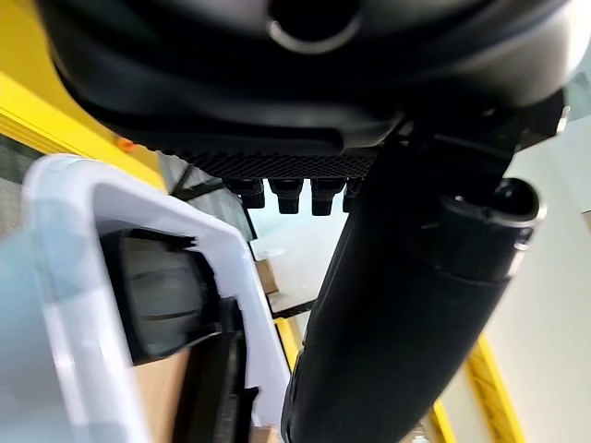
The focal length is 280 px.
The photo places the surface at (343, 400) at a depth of 7.7 cm.
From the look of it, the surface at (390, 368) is 6.9 cm from the camera.
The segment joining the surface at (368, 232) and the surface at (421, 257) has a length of 1.2 cm.
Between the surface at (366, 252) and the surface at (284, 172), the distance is 3.7 cm.
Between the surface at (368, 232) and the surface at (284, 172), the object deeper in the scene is the surface at (284, 172).
